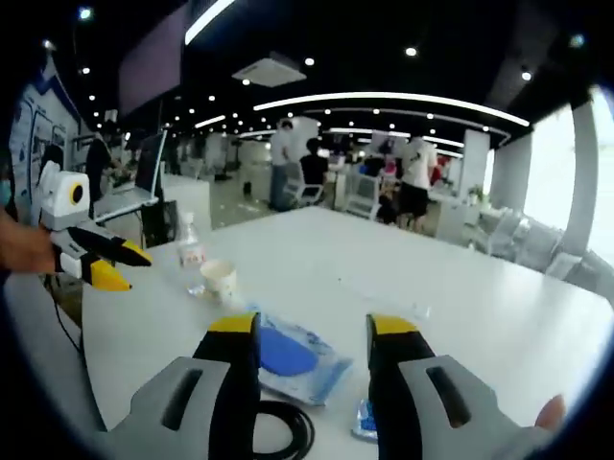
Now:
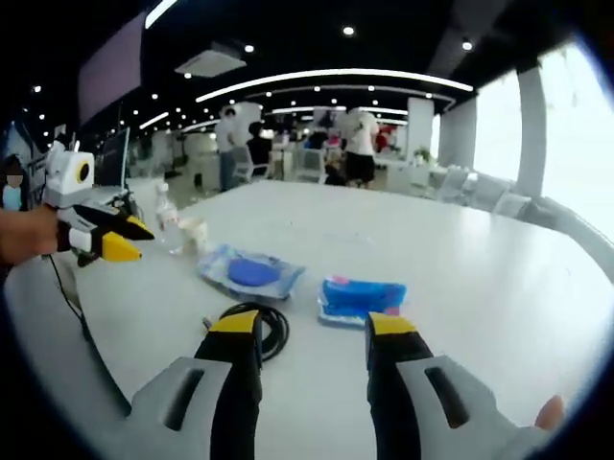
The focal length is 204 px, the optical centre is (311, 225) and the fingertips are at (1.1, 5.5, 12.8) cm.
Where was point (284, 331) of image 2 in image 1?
[308, 437]
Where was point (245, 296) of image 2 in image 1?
[269, 392]
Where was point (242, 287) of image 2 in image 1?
[268, 375]
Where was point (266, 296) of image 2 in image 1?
[295, 398]
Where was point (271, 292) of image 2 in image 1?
[302, 393]
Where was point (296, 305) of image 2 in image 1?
[330, 412]
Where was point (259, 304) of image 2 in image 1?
[284, 403]
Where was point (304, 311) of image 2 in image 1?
[338, 420]
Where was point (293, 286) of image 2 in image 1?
[331, 391]
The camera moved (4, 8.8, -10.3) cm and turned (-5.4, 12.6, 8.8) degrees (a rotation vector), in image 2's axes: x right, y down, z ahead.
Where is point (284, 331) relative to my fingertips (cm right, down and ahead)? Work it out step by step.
Match in image 1: (308, 437)
Lens distortion: too large to triangulate
Depth ≈ 25.3 cm
Right of the camera ≈ -3.7 cm
Down from the camera ≈ 14.7 cm
Offset = (right, down, depth) − fingertips = (-3.7, 14.7, 25.3) − (1.1, 5.5, 12.8) = (-4.8, 9.2, 12.5) cm
Would closing now pinch that exact spot? no
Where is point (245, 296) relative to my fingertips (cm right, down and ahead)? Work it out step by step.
Match in image 1: (269, 392)
Lens distortion: too large to triangulate
Depth ≈ 32.2 cm
Right of the camera ≈ -11.3 cm
Down from the camera ≈ 12.2 cm
Offset = (right, down, depth) − fingertips = (-11.3, 12.2, 32.2) − (1.1, 5.5, 12.8) = (-12.4, 6.7, 19.4) cm
Would closing now pinch that exact spot? no
